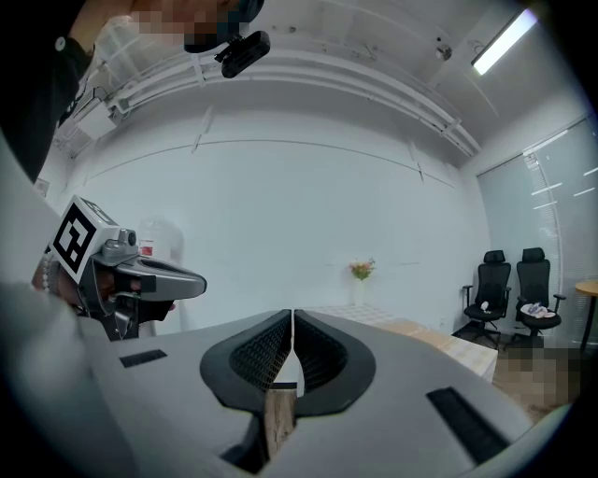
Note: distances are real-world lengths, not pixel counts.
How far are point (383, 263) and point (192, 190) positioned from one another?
1.736m

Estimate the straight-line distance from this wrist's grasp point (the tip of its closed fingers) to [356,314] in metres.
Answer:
0.904

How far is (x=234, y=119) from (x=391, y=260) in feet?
6.780

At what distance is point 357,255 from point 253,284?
0.815m

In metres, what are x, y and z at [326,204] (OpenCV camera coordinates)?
(0.229, -0.268, 1.094)

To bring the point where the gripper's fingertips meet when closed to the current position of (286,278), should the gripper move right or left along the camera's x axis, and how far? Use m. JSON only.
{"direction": "left", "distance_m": 0.074}

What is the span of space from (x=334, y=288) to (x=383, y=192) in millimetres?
981

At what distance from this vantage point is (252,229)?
1.008 m

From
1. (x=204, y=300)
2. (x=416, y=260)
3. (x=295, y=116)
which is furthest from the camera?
(x=295, y=116)

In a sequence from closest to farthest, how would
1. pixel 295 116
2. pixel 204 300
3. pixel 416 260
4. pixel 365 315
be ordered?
1. pixel 365 315
2. pixel 204 300
3. pixel 416 260
4. pixel 295 116

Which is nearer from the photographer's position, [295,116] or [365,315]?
[365,315]

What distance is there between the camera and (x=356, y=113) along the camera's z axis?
1.325 meters

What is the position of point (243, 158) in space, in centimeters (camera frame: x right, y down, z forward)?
(-47.2, -69.9, 108.6)

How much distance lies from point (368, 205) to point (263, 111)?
1470mm

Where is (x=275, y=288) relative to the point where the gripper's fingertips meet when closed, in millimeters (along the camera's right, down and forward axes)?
(-154, 301, 861)

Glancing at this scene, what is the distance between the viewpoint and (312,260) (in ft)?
3.353

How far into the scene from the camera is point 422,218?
1.181 metres

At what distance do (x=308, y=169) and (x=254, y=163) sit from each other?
0.463 metres

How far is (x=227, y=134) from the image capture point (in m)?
1.108

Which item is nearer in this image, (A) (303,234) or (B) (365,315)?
(B) (365,315)

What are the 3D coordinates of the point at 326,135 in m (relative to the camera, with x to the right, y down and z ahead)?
(0.286, -1.021, 1.206)

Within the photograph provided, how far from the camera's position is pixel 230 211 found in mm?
1012

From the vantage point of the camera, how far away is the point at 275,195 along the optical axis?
1061 millimetres

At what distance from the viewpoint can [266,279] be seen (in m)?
0.969

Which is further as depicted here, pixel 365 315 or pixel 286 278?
pixel 286 278

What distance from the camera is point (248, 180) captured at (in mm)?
1058

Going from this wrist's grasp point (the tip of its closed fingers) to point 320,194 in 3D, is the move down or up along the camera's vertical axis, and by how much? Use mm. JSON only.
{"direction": "up", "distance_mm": 407}
